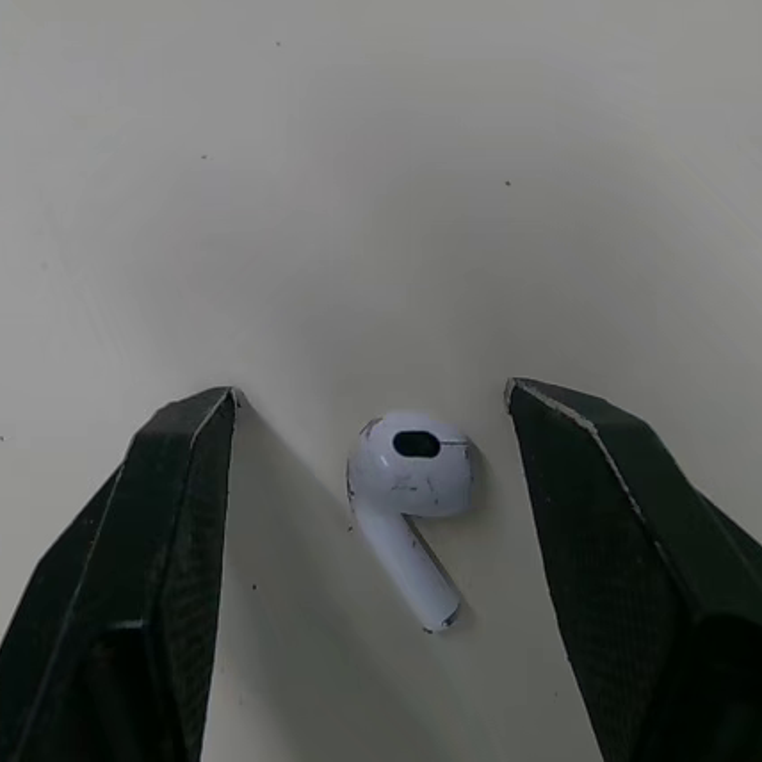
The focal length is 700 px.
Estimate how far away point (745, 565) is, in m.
0.062
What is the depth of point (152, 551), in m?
0.065
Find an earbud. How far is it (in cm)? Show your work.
Position in the image: (408, 467)
Opposite edges: (398, 586), (416, 415)
Apparent size = √((416 - 398)² + (586 - 415)²) = 172 px
Real size ≈ 2.4 cm
Distance = focal length · real size / apparent size = 700 · 2.4 / 172 = 9.8 cm
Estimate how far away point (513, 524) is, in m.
0.099
